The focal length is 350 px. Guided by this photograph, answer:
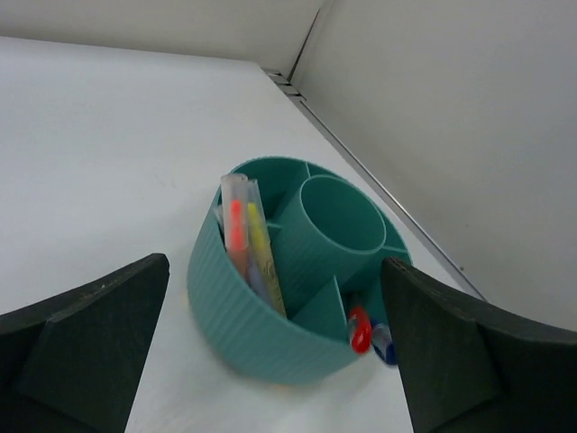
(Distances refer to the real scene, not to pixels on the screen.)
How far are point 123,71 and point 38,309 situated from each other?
0.393 metres

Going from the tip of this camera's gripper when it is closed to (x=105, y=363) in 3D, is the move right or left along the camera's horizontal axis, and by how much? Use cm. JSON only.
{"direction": "left", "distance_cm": 4.6}

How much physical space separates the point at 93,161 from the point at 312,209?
201 millimetres

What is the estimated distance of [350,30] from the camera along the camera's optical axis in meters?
0.573

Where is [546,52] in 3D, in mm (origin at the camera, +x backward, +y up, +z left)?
(-415, 201, -312)

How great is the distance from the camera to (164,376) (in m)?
0.221

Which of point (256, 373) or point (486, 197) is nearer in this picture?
point (256, 373)

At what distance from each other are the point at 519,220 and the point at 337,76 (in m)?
0.367

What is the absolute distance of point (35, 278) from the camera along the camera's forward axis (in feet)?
0.735

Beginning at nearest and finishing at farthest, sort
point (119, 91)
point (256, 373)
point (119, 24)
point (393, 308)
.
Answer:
point (393, 308) → point (256, 373) → point (119, 91) → point (119, 24)

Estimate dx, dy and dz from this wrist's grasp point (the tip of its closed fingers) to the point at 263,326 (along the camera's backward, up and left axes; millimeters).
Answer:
(-35, -38, 6)

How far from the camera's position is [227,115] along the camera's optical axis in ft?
1.454

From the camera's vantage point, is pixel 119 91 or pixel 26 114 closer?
pixel 26 114

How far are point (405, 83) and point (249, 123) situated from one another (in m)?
0.259

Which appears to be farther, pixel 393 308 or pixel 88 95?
pixel 88 95

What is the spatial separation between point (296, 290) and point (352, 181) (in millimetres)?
284

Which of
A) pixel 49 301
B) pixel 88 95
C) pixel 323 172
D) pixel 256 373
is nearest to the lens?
pixel 49 301

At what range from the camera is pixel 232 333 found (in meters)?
0.207

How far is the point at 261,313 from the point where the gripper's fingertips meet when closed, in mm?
42

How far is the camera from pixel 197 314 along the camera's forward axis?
226 mm

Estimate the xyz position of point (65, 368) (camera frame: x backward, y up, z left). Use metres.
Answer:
(-0.082, -0.034, 0.052)

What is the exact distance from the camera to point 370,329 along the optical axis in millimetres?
159

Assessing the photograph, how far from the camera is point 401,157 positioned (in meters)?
0.570

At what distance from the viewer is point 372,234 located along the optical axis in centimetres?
23.0

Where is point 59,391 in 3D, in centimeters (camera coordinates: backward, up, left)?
(-8.0, -3.9, 5.2)

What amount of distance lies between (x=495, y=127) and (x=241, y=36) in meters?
0.391

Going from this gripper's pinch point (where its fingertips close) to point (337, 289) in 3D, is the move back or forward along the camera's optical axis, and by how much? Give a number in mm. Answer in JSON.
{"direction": "forward", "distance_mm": 56}
